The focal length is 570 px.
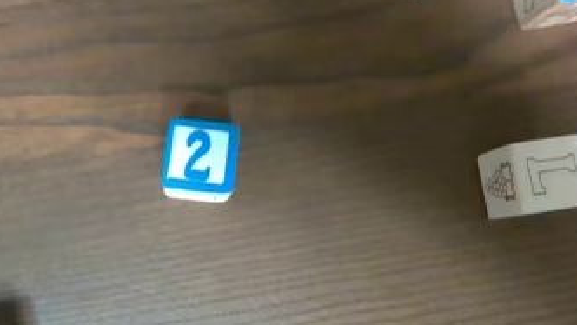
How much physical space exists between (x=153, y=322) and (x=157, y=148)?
8.1 cm

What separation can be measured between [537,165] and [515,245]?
0.148 feet

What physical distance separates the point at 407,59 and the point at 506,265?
0.350 ft

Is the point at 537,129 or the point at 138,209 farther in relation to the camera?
the point at 537,129

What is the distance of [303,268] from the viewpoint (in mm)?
263

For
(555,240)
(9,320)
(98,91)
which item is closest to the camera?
(9,320)

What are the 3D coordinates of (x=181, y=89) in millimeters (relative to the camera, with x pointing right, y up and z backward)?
(-51, 35, -268)

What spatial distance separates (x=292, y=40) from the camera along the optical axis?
0.926ft

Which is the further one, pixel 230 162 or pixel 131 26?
pixel 131 26

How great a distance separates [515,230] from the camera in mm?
285

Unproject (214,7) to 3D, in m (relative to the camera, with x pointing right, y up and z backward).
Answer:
(-0.037, 0.074, -0.278)

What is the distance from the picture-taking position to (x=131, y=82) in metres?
0.26

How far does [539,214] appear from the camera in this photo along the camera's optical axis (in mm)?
288

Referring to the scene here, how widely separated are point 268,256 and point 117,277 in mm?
70

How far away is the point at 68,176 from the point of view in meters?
0.25

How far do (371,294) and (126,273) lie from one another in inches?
4.45

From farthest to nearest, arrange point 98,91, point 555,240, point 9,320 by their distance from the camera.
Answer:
point 555,240, point 98,91, point 9,320

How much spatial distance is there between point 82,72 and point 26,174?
2.19 inches

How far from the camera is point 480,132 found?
29.0cm

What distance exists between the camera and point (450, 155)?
286 millimetres

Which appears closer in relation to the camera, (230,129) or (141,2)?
(230,129)

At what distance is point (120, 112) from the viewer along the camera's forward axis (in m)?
0.26

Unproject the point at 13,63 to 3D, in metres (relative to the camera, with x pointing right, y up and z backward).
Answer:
(-0.131, 0.048, -0.255)
